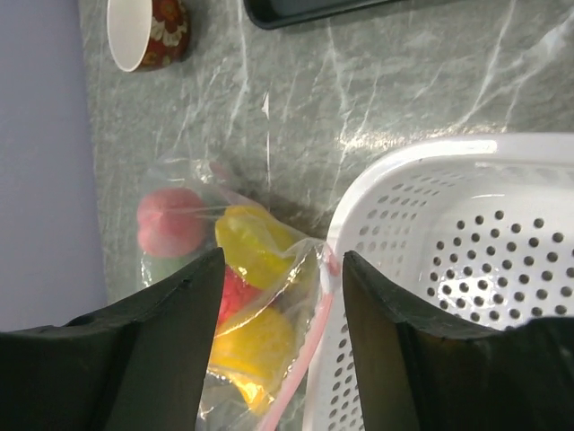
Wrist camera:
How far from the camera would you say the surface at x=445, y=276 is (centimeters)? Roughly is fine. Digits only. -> 25
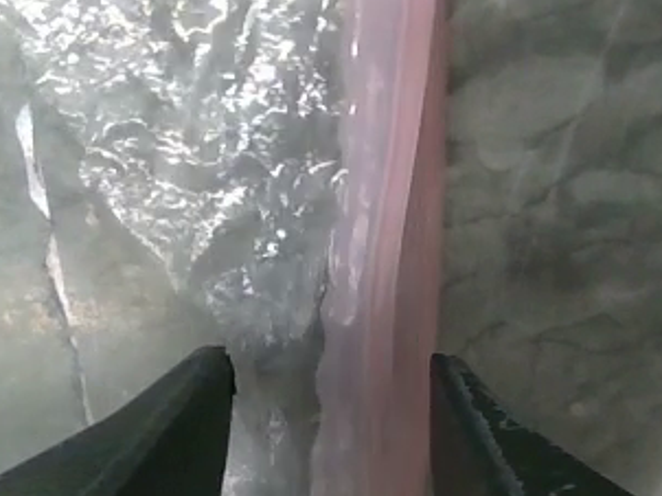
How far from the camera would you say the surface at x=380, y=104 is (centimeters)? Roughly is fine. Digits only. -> 15
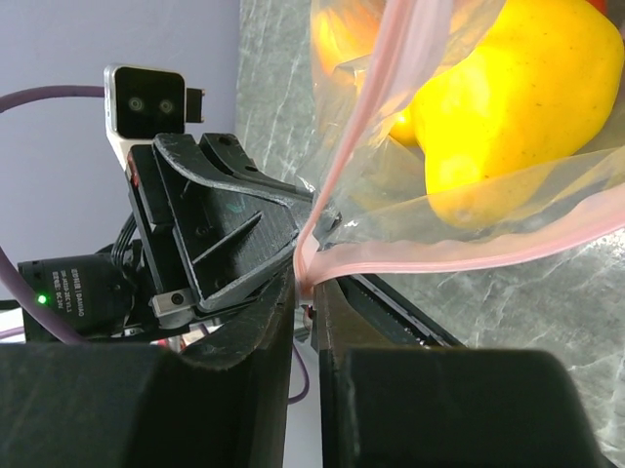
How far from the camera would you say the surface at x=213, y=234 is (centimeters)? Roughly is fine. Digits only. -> 20
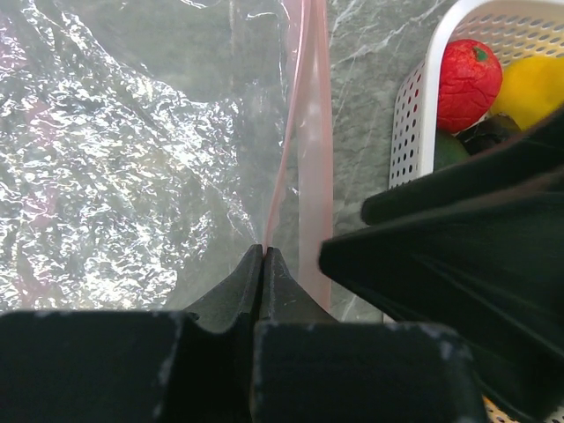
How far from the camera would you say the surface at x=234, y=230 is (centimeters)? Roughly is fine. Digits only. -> 28
